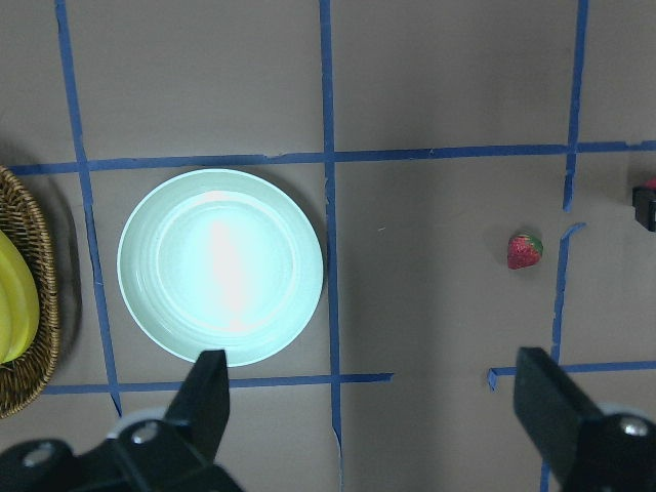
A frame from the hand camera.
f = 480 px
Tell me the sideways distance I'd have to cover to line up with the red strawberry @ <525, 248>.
Right 0.164 m.
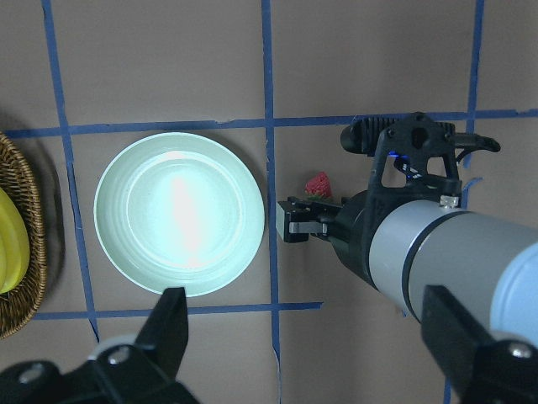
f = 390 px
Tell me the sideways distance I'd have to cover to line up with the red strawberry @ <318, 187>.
Right 0.031 m.
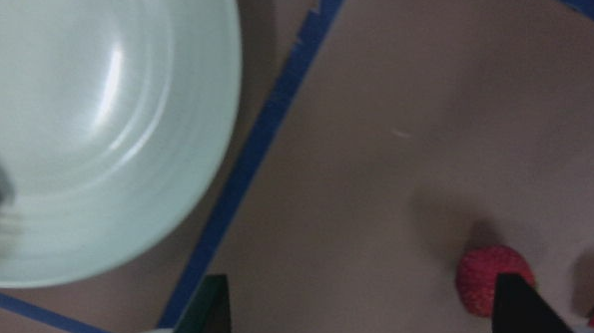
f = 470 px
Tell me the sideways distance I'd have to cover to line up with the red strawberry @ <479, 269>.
Right 0.049 m.
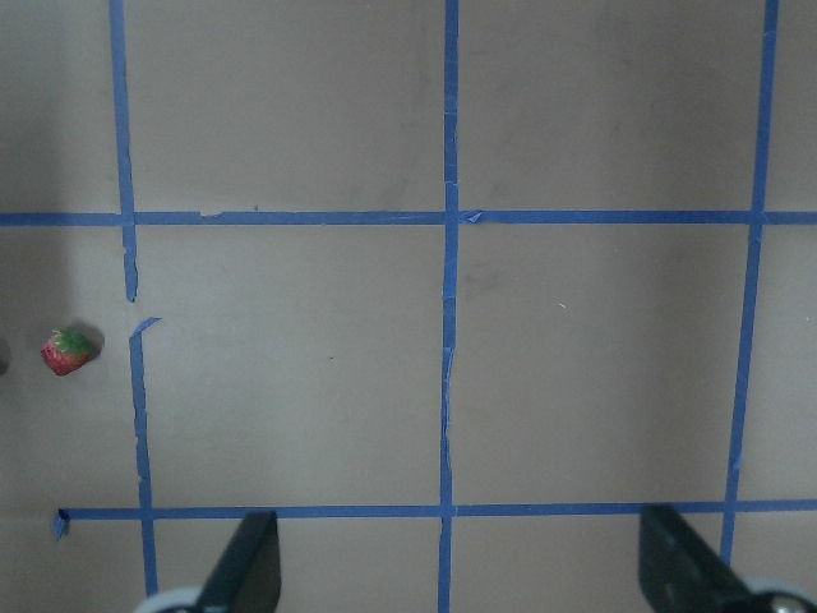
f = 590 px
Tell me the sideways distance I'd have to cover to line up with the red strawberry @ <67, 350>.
Left 0.267 m.
